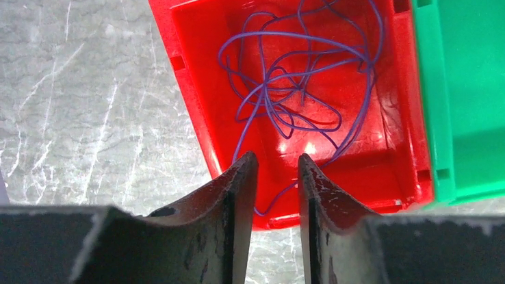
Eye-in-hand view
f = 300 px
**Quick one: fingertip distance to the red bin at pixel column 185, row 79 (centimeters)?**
6.2 centimeters

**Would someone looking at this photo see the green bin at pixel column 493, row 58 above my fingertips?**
yes

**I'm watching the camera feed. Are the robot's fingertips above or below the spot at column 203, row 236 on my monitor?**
above

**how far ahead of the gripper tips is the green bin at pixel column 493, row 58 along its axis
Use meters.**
0.085 meters

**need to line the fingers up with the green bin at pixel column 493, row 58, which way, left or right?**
right

